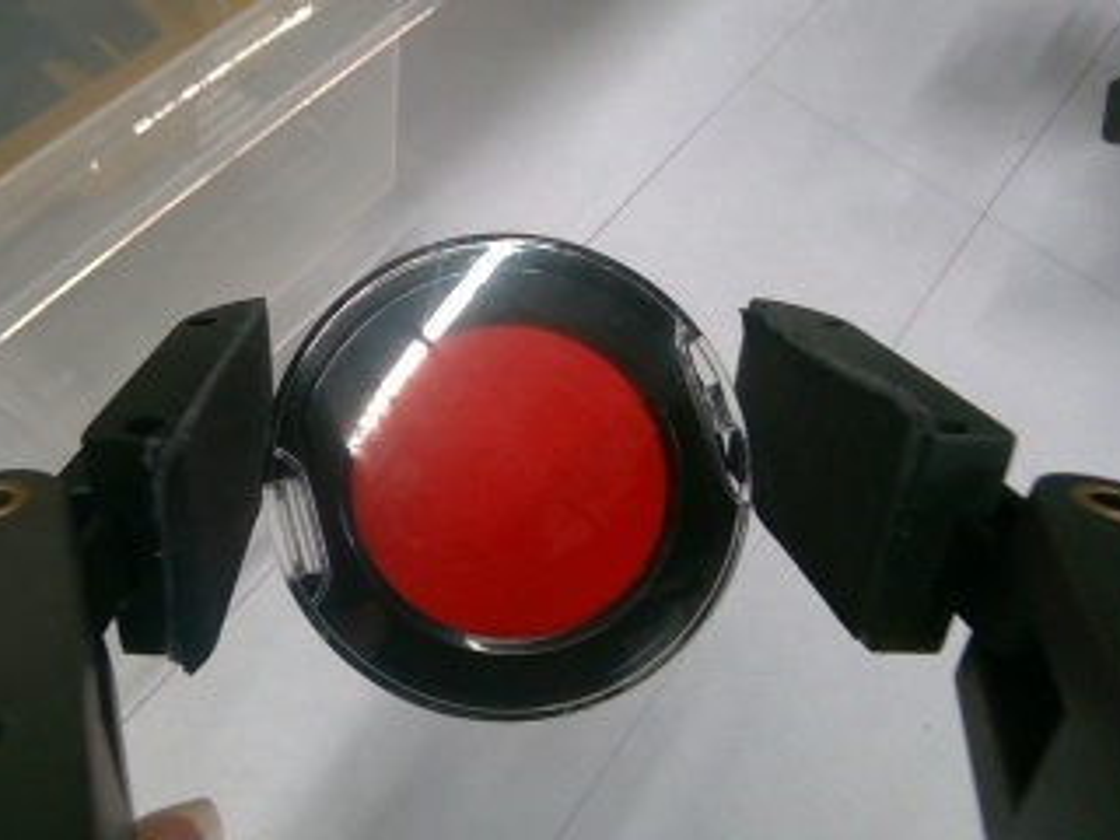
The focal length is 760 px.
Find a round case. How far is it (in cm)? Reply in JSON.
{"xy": [509, 474], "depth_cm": 8.8}
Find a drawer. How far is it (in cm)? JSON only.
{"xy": [68, 180], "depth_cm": 11.8}
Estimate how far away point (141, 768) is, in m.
0.17
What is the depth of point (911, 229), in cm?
25.3
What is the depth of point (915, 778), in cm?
18.3
